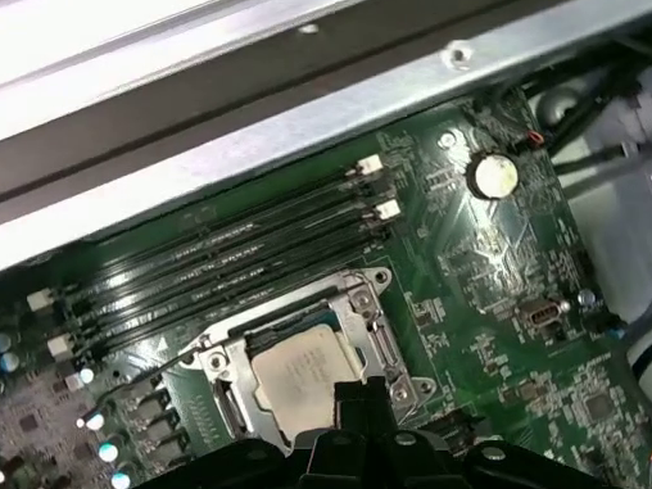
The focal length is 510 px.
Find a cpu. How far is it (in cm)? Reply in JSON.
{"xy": [303, 372], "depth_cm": 22.3}
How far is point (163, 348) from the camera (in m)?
0.226
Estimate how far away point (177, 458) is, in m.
0.225
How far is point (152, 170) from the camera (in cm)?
7.9
